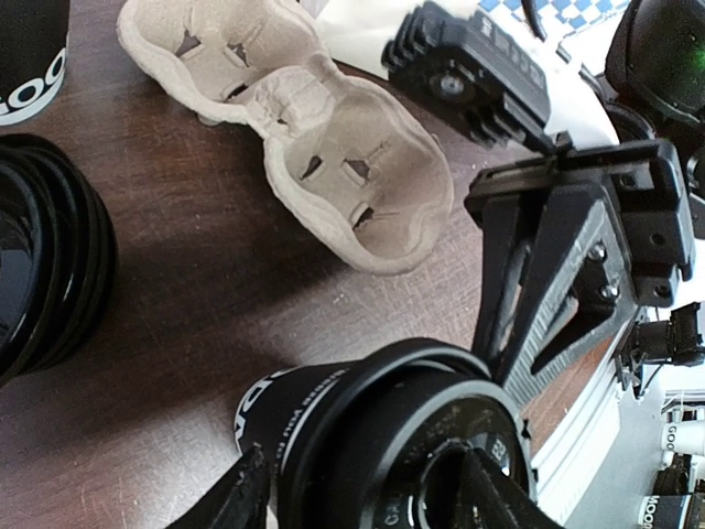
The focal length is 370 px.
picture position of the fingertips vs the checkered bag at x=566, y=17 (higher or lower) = lower
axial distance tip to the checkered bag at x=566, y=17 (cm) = 17.4
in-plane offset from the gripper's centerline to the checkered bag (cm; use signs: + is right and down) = [13.4, -17.0]
